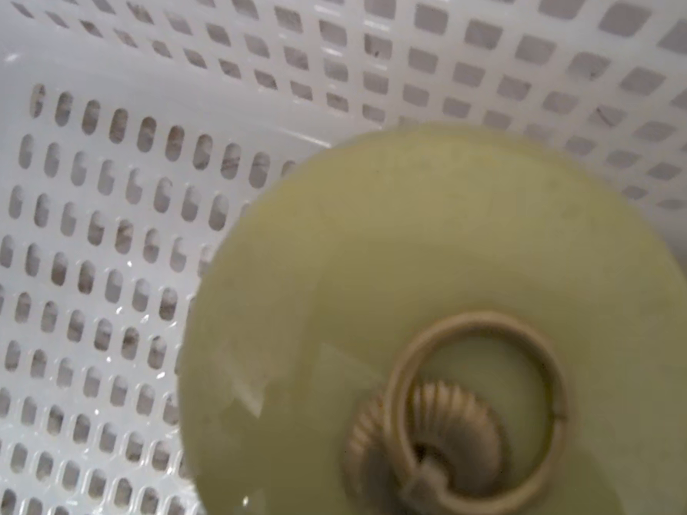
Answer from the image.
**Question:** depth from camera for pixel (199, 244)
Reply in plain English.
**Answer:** 6.8 inches.

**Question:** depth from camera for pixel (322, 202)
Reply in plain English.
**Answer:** 2.7 inches.

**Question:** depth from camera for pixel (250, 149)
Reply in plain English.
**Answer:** 6.6 inches.

